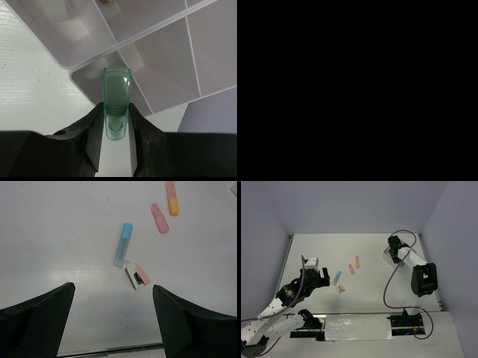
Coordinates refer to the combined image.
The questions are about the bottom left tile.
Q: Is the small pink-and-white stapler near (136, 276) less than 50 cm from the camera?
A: Yes
